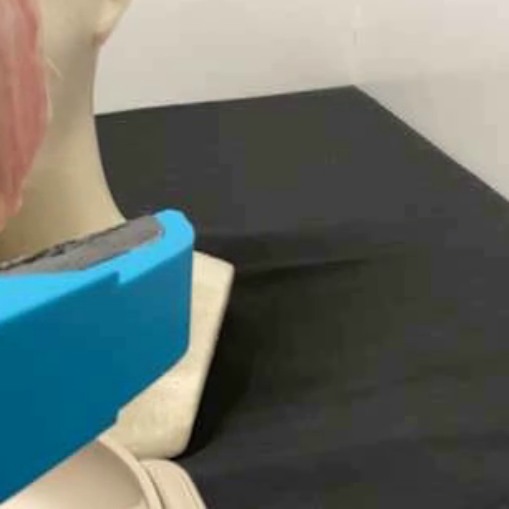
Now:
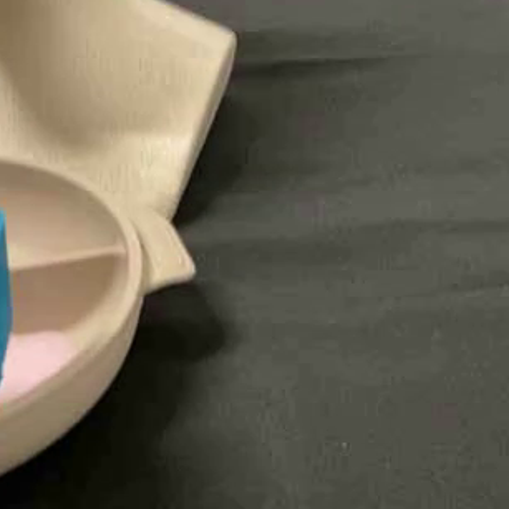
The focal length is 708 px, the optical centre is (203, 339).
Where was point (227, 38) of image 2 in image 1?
[226, 273]
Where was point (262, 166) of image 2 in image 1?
[268, 380]
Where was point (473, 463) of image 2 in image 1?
out of view
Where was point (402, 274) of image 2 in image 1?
[407, 497]
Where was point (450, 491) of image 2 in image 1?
out of view
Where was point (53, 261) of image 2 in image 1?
out of view
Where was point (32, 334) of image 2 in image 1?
out of view
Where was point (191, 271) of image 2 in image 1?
out of view
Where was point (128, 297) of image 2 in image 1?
out of view
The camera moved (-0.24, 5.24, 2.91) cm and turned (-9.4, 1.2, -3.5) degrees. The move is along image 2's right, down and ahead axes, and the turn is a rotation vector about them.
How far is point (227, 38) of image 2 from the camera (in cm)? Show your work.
Match in image 1: (226, 273)
Lens distortion: small
Corrected for the turn = (226, 273) rotated by (9.4, -1.2, 3.5) degrees = (219, 154)
Parallax in y = 154 - 38 = 116 px
Pixels from centre = 154 - 339 = -185 px
Depth = (focal length * move down - pixels from centre * move ahead) / parallax = (708 * 5.24 - (-185) * 2.91) / 116 = (3709.92 - (-538.35)) / 116 = 4248.27 / 116 = 36.6 cm
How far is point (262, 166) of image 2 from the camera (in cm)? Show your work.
Match in image 1: (268, 380)
Lens distortion: small
Corrected for the turn = (268, 380) rotated by (9.4, -1.2, 3.5) degrees = (254, 267)
Parallax in y = 267 - 166 = 101 px
Pixels from centre = 267 - 339 = -72 px
Depth = (focal length * move down - pixels from centre * move ahead) / parallax = (708 * 5.24 - (-72) * 2.91) / 101 = (3709.92 - (-209.52)) / 101 = 3919.44 / 101 = 38.8 cm
